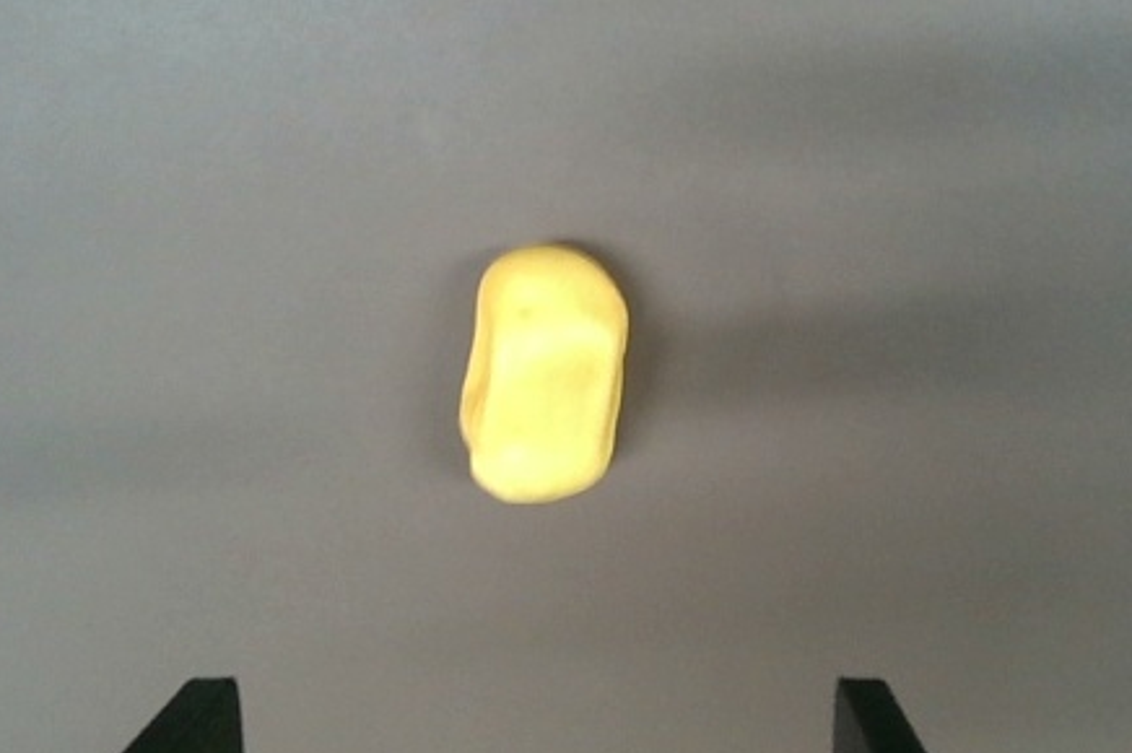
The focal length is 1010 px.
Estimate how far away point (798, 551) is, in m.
0.42
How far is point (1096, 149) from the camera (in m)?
0.37
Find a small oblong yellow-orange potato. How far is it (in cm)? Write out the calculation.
Pixel: (551, 315)
Endpoints: (526, 502), (562, 247)
Span in the image = √((562 − 526)² + (502 − 247)²) = 258 px
Real span ≈ 9.4 cm
Distance = focal length × real span ÷ span in the image = 1010 × 9.4 ÷ 258 = 36.8 cm
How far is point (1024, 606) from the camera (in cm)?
42.8
